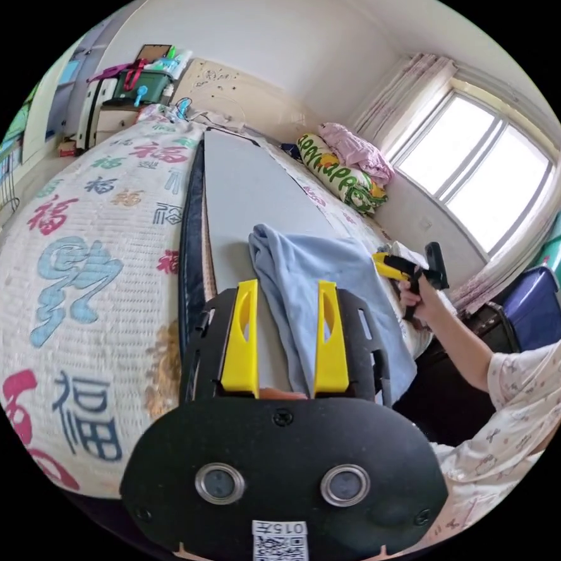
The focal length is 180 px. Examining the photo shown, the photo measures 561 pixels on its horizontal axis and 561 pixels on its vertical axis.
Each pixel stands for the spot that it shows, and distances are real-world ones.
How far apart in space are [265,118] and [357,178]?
65.68 inches

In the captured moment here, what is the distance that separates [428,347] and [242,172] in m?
1.66

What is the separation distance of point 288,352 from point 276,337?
0.114 feet

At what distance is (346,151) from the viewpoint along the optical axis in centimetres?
154.1

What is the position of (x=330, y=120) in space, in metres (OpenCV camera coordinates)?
(0.804, -2.641, 2.125)

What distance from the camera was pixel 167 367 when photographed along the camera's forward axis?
21.1 centimetres

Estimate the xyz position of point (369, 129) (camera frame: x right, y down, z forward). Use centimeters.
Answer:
(131.6, -226.1, 184.6)

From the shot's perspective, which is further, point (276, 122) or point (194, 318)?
point (276, 122)

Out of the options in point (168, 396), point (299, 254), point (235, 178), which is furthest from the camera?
point (235, 178)

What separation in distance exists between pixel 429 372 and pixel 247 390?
55.26 inches

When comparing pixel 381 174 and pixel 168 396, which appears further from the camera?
pixel 381 174

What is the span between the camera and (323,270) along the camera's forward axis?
416 mm

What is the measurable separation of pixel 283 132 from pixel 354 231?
2.21m

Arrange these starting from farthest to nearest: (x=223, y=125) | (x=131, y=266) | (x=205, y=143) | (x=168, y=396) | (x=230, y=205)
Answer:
(x=223, y=125) → (x=205, y=143) → (x=230, y=205) → (x=131, y=266) → (x=168, y=396)

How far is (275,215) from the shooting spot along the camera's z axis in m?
0.60

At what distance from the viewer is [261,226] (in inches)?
15.85

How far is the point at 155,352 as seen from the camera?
214 mm

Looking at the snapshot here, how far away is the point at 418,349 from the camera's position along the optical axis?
28.28 inches

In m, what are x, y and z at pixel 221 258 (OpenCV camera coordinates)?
(-0.126, -0.046, 0.366)

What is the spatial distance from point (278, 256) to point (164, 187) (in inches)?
17.01

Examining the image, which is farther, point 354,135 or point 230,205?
point 354,135

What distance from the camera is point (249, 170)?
2.665 feet

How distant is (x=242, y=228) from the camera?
46.2 cm
